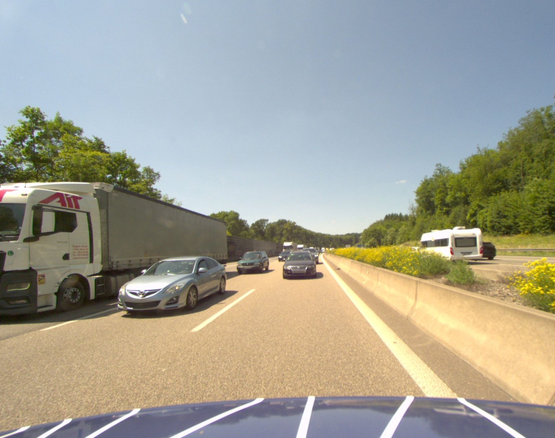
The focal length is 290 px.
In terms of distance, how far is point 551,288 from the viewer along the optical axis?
2.65 m

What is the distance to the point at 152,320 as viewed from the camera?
7.62m

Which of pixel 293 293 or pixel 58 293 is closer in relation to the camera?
pixel 58 293

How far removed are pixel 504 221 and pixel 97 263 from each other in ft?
162

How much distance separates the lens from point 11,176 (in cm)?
2480

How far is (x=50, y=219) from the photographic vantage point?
8.36 m

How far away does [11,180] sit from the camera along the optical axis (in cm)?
2416

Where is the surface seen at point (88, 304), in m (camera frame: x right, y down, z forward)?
(-6.12, 2.89, 10.17)

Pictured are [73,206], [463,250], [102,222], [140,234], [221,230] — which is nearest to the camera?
[73,206]

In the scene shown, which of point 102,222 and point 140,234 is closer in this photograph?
point 102,222

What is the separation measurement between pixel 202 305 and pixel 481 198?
5965 cm

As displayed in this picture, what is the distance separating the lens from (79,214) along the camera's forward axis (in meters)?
9.74

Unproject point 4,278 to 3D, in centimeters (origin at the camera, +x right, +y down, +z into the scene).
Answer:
(-660, 153, 790)

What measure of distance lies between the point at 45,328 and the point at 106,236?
146 inches

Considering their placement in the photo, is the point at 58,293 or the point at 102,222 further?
the point at 102,222

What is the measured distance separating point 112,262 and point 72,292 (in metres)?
1.75

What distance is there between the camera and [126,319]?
7.94 meters

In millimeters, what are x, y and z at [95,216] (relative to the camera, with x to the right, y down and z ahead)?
(-5734, 20, 10254)

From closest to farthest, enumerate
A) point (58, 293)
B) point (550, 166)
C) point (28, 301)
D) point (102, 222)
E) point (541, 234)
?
point (28, 301)
point (58, 293)
point (102, 222)
point (541, 234)
point (550, 166)

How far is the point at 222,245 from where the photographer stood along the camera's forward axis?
22.4 metres

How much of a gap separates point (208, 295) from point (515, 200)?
1833 inches

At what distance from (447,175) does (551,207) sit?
3460 cm

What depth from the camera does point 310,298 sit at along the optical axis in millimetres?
9475
